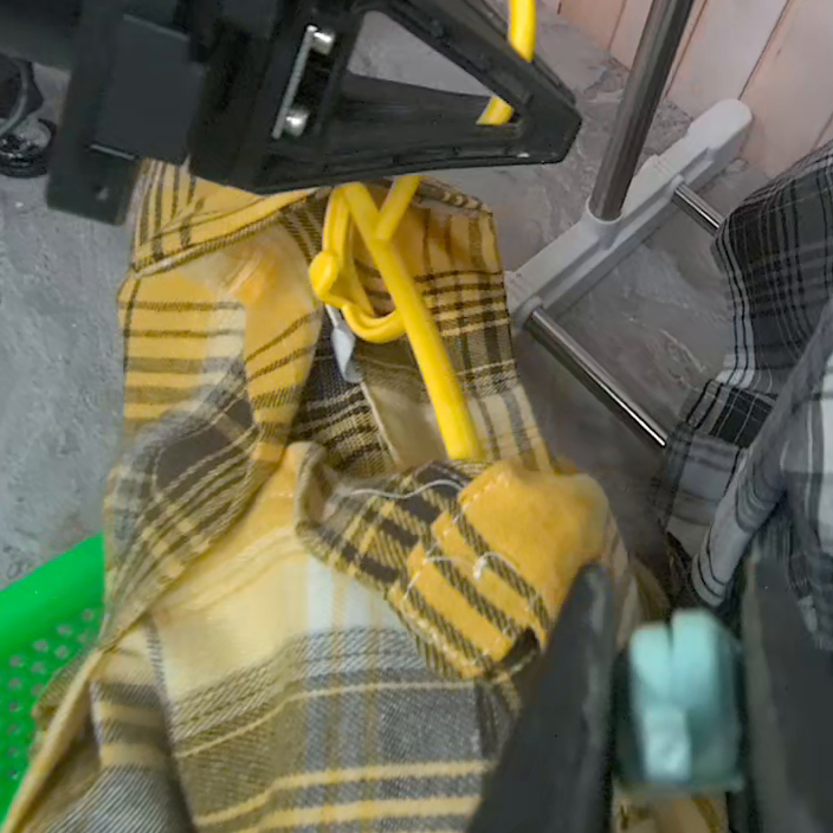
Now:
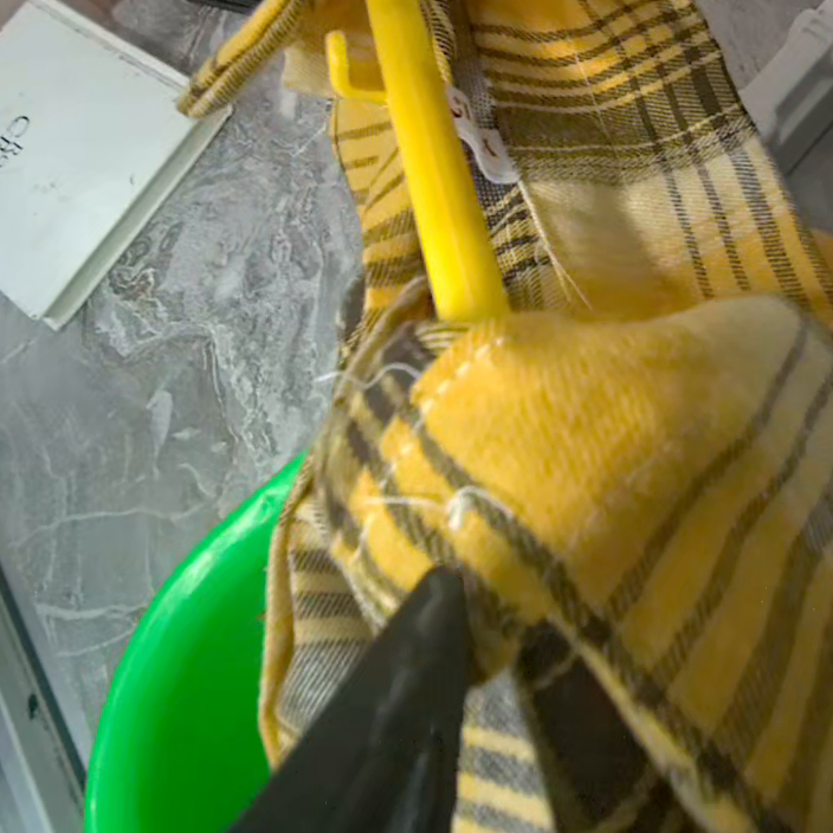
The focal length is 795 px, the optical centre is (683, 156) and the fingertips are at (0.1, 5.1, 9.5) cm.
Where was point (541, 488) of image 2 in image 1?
[529, 557]
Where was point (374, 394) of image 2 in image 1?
[411, 502]
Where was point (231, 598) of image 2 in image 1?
out of view
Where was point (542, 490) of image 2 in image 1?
[529, 558]
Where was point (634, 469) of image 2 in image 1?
[568, 553]
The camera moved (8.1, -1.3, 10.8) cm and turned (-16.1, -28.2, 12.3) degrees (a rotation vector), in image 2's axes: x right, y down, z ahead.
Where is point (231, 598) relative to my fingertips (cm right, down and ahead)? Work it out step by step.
In image 1: out of view, so can't triangulate
Depth by eye ≈ 27.3 cm
Right of the camera ≈ -15.5 cm
Down from the camera ≈ 14.1 cm
From the fingertips = (right, down, depth) − fingertips = (-15.5, 14.1, 27.3) − (0.1, 5.1, 9.5) = (-15.6, 9.0, 17.8) cm
Would closing now pinch that exact spot? no
